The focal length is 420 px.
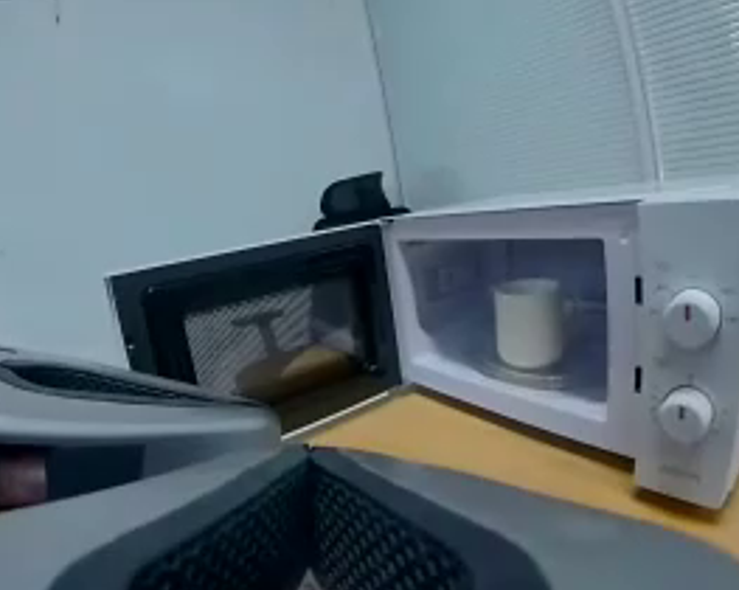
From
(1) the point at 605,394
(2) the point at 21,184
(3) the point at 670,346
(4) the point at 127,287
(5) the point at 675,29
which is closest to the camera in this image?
(3) the point at 670,346

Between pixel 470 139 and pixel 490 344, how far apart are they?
111.3 centimetres

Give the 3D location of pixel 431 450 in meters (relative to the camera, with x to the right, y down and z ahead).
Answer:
(0.074, 0.183, 0.491)

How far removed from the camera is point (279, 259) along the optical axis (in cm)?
49.7

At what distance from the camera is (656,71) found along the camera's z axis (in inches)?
36.43

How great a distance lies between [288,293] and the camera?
0.517m

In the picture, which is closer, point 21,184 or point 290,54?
point 21,184

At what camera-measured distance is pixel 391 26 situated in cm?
166.6

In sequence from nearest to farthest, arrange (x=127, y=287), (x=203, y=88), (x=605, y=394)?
(x=127, y=287) < (x=605, y=394) < (x=203, y=88)

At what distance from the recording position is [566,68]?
1128mm

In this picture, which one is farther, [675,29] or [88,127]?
[88,127]

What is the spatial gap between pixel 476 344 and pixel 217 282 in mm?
398

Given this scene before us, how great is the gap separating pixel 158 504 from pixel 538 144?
4.770ft

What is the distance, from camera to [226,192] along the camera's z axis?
5.765 ft

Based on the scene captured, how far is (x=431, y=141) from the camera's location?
1696mm

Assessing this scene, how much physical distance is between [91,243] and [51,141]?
1.506ft

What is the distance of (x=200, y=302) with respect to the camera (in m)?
0.448

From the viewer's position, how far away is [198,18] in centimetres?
159.8

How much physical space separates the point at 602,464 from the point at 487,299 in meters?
0.386

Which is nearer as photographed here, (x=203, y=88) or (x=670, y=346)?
(x=670, y=346)

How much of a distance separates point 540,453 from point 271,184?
169.0 centimetres

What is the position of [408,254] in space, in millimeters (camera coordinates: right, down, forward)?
(56, -57, 598)

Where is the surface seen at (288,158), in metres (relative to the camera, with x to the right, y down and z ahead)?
(-0.374, -0.637, 1.885)
